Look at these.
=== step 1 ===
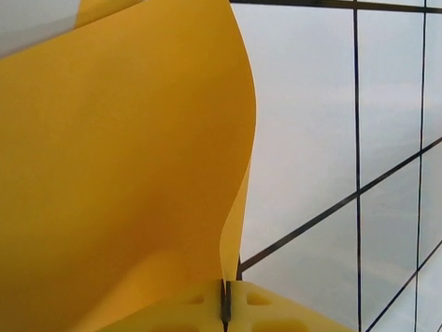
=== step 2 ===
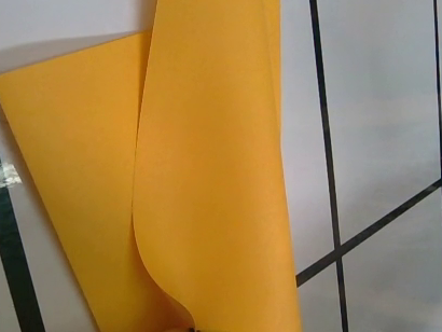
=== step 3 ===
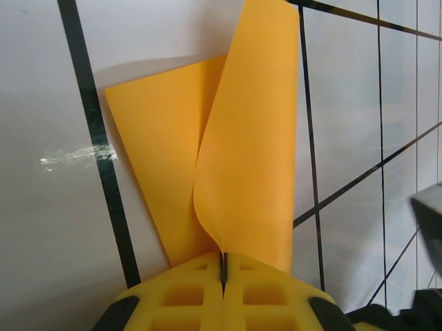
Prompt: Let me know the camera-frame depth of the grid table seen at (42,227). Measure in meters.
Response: Approx. 0.060 m.

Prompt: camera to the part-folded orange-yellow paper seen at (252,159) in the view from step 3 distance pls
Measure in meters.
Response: Approx. 0.091 m.

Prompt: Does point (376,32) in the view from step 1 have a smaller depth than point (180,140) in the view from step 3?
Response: No.

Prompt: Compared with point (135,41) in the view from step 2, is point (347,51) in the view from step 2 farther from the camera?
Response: Yes.

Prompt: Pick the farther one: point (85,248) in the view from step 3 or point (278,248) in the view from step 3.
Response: Point (278,248) in the view from step 3.

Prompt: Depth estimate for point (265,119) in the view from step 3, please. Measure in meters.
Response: Approx. 0.090 m.

